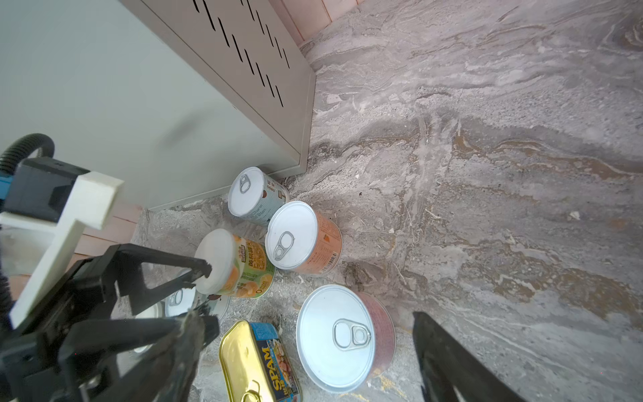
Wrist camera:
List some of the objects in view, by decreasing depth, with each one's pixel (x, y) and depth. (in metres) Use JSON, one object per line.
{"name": "grey metal cabinet", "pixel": [242, 48], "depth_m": 0.280}
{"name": "orange tin can", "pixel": [299, 239], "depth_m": 0.249}
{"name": "yellow spam can", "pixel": [256, 367], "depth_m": 0.234}
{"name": "large pink tin can", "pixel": [345, 338], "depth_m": 0.185}

